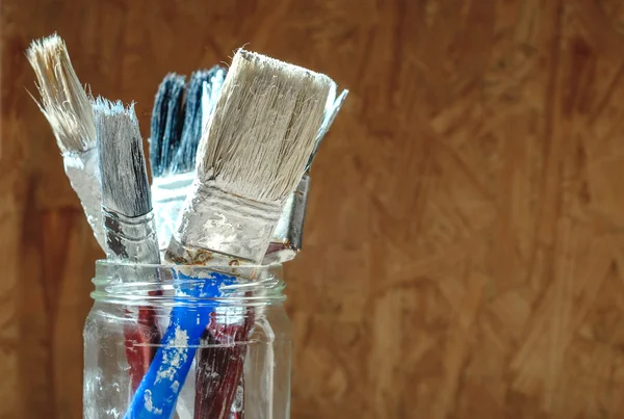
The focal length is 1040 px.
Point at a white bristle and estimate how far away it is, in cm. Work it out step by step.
Position in the image: (262, 128)
Edge pixels: (234, 193), (290, 64)
Size in the image = sqrt((290 - 234)**2 + (193 - 64)**2) = 141 px
Real size ~ 5.9 cm
Depth = focal length * real size / size in the image = 1040 * 5.9 / 141 = 43.5 cm
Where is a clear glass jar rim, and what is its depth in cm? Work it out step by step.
Position in the image: (187, 283)
Edge pixels: (94, 283), (283, 285)
Size in the image = sqrt((283 - 94)**2 + (285 - 283)**2) = 189 px
Real size ~ 8.2 cm
Depth = focal length * real size / size in the image = 1040 * 8.2 / 189 = 45.1 cm
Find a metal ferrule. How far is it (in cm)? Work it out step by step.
Position in the image: (223, 228)
Edge pixels: (174, 234), (277, 221)
Size in the image = sqrt((277 - 174)**2 + (234 - 221)**2) = 104 px
Real size ~ 4.4 cm
Depth = focal length * real size / size in the image = 1040 * 4.4 / 104 = 44.0 cm
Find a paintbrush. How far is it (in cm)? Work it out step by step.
Position in the image: (128, 216)
Edge pixels: (115, 104), (138, 383)
Size in the image = sqrt((138 - 115)**2 + (383 - 104)**2) = 280 px
Real size ~ 12.2 cm
Depth = focal length * real size / size in the image = 1040 * 12.2 / 280 = 45.3 cm
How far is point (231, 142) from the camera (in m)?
0.436
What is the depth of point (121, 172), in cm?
45.2
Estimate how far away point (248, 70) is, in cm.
43.2
